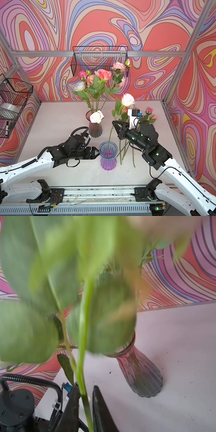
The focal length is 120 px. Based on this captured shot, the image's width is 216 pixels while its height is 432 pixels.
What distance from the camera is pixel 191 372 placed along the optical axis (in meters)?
0.402

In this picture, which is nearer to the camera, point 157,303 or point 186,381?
point 186,381

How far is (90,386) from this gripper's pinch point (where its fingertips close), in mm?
485

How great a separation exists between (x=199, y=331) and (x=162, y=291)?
0.733ft

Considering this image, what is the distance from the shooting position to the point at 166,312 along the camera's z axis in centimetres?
61.0

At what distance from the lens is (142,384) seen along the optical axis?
36.1 cm

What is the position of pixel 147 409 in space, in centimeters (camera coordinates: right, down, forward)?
(10.9, 23.2, 38.3)

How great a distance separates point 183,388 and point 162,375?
0.057 metres

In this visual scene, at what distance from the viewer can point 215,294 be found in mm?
544

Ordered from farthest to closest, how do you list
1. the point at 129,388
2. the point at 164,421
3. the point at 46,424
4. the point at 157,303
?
the point at 157,303 > the point at 129,388 > the point at 164,421 > the point at 46,424

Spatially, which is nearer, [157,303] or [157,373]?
[157,373]

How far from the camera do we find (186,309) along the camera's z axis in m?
0.569

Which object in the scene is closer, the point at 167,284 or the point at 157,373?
the point at 157,373

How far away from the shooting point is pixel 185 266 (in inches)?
20.42

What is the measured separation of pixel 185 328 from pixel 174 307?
0.412 feet

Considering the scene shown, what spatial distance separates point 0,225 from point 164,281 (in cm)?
88.2

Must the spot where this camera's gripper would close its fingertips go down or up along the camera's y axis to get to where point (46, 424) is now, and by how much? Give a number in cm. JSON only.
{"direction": "down", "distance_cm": 14.8}

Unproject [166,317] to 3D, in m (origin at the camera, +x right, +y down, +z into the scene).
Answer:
(0.245, -0.028, 0.596)

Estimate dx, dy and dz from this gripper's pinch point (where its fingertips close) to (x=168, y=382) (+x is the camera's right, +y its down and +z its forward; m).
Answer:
(0.196, 0.113, 0.315)

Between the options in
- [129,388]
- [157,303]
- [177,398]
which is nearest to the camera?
[177,398]

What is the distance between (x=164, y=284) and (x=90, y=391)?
0.543m

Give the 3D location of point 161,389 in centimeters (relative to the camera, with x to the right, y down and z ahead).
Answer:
(15.3, 18.3, 40.3)

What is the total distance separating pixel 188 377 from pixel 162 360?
0.264 ft

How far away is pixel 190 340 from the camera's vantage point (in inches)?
18.46

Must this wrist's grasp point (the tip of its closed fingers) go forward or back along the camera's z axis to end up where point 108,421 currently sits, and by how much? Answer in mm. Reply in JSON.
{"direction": "back", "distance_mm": 29}

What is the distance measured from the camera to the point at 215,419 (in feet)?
1.048

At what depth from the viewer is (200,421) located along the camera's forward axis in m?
0.325
